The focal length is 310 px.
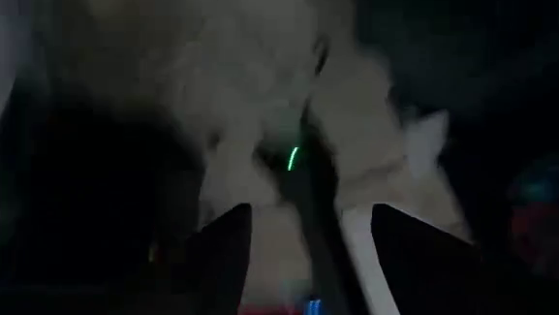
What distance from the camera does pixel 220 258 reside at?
0.070 meters

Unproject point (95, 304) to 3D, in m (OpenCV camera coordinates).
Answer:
(-0.020, 0.016, 0.034)

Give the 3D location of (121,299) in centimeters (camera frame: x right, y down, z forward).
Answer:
(-1.8, 1.7, 3.6)

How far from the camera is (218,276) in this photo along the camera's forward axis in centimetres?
6.9

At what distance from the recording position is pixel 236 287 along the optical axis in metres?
0.086

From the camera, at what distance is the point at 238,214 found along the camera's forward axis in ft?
0.307

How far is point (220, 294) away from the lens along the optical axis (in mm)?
71

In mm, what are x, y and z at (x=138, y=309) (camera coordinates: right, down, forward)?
(-18, 19, 39)

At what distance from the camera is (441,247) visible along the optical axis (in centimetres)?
7.2

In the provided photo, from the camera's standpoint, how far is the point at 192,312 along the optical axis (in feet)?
0.184

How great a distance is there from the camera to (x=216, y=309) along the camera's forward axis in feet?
0.226

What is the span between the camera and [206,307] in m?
0.063
